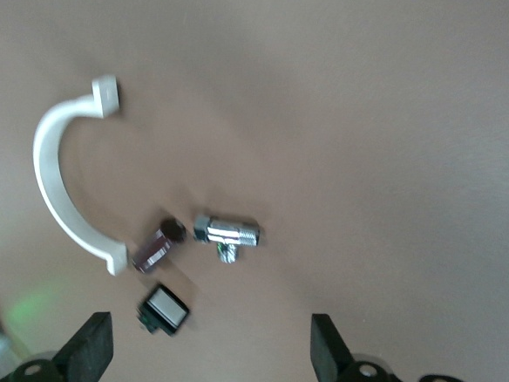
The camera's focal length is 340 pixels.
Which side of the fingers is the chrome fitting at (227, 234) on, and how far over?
Roughly 0.2 inches to the right for the chrome fitting at (227, 234).

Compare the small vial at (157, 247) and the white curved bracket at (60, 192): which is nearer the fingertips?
It would be the small vial.

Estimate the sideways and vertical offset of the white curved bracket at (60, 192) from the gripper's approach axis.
To center the white curved bracket at (60, 192) on the tool axis, the gripper moves 6.9 inches to the left and 2.3 inches up.

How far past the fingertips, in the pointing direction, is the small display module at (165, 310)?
7.6 inches more.

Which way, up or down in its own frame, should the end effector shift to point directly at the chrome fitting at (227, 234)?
To aim directly at the chrome fitting at (227, 234), the end effector must shift, in its own frame, up.

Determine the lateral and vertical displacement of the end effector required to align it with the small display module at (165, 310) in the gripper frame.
In the gripper frame, pointing the fingers straight at the small display module at (165, 310) calls for a shift of 2.5 inches to the left and 2.7 inches down.

